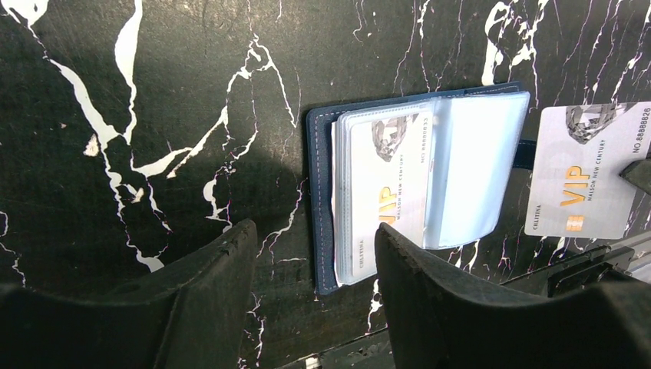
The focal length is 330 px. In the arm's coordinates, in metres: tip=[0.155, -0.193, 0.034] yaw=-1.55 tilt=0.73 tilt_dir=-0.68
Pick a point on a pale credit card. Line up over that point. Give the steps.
Pale credit card: at (593, 136)
Going straight down, the gripper lands at: (293, 211)
Gap right in the image ≈ 0.160 m
Gap up in the image ≈ 0.033 m
Image right, in the arm's axes = (cos(yaw), sin(yaw)) = (cos(-1.55), sin(-1.55)) = (0.021, -1.000)
Image up, in the arm's axes = (-sin(yaw), cos(yaw)) = (1.000, 0.021)
Move = gap right × image right + gap up × image up = 0.160 × (0.021, -1.000) + 0.033 × (1.000, 0.021) = (0.036, -0.159) m
Goal = tip + move = (0.155, -0.193) + (0.036, -0.159) = (0.191, -0.352) m
Distance to move = √(0.036² + (-0.159)²) = 0.163 m
Lined up to begin with (within 0.02 m)? 0.163 ≥ 0.02, so no
